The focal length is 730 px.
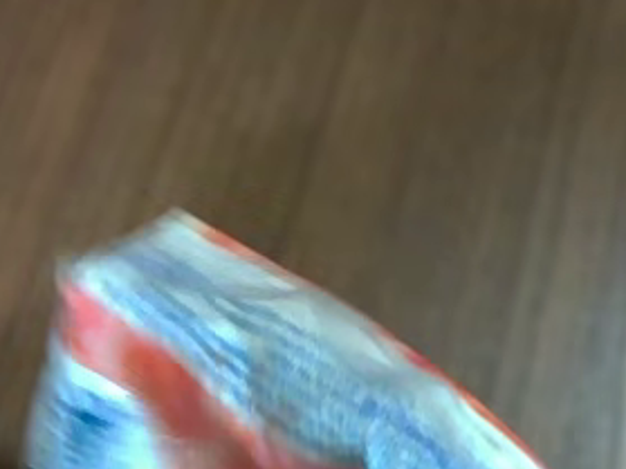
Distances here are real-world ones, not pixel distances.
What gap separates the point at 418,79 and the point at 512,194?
34 millimetres

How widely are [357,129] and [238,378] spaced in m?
0.090

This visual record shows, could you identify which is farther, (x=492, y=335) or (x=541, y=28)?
(x=541, y=28)

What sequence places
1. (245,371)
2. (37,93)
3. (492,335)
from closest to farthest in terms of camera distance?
(245,371) < (492,335) < (37,93)

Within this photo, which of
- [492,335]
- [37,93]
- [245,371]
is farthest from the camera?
[37,93]

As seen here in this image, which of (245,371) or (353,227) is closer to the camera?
(245,371)

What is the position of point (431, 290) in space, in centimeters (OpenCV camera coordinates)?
(2.5, 1.2, 15.2)

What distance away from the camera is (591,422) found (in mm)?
139

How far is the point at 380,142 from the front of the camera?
0.162 metres

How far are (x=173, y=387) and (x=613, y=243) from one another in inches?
4.15

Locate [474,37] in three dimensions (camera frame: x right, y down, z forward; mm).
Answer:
(39, -46, 172)

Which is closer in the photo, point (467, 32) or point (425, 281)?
point (425, 281)

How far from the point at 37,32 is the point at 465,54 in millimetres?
95

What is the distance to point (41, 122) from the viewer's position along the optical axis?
0.538 ft

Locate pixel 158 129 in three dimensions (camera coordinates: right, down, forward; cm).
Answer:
(-3.2, -2.2, 16.5)

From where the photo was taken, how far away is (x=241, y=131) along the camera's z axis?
0.540 ft

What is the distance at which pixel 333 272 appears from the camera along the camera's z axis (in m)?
0.151

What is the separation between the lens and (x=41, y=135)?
0.162m

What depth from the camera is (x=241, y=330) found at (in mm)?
88

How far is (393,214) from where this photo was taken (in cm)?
15.8

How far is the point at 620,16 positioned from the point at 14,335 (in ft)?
0.504

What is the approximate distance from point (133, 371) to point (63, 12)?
0.360 ft

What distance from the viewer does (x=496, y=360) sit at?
14.4cm
